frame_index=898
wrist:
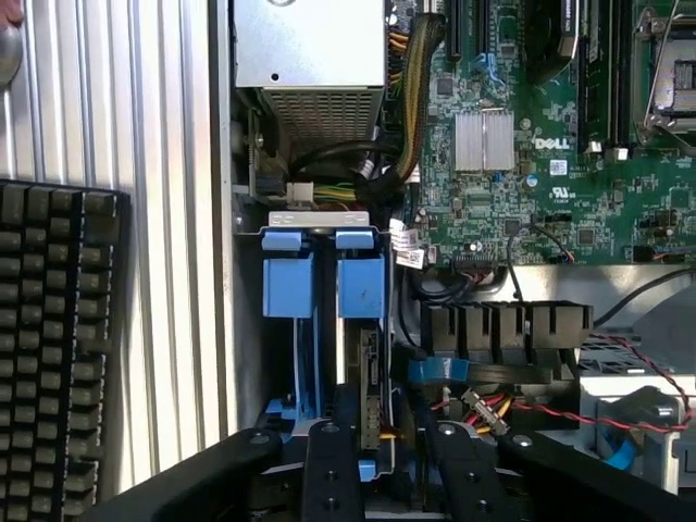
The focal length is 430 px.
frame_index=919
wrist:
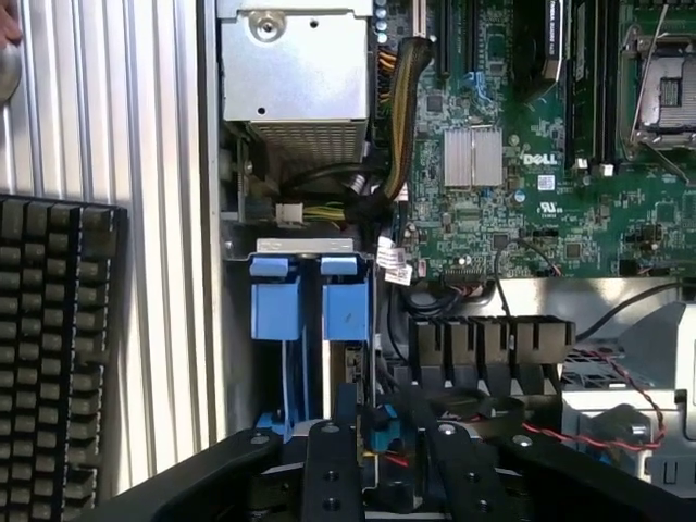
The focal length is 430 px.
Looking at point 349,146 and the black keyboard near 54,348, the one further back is the black keyboard near 54,348.
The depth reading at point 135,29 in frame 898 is 34 centimetres.
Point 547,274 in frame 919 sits 33 centimetres from the camera.
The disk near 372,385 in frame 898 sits 20 centimetres from the camera.
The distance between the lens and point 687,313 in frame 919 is 26 centimetres.
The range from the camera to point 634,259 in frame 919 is 34 centimetres.
